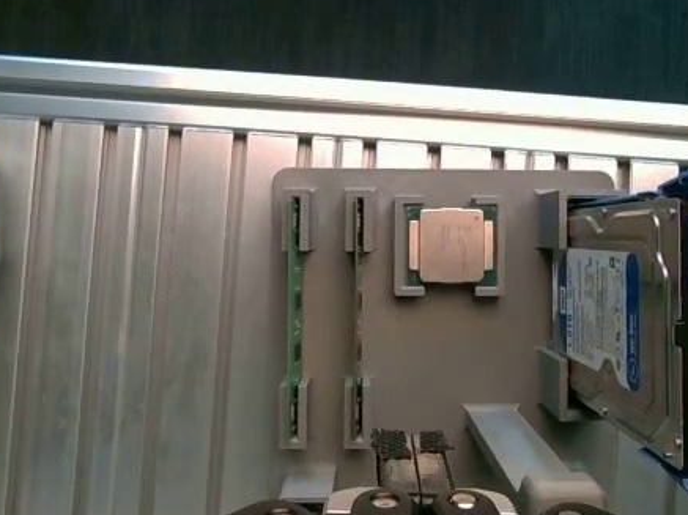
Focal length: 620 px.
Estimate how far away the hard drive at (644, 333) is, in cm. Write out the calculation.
True size ≈ 10.2 cm
Opposite edges: (643, 197), (646, 446)
Apparent size = sqrt((646 - 643)^2 + (446 - 197)^2) = 249 px
Distance = focal length * true size / apparent size = 620 * 10.2 / 249 = 25.4 cm
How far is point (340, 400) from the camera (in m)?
0.37
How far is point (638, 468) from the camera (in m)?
0.38
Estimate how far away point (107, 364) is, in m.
0.37
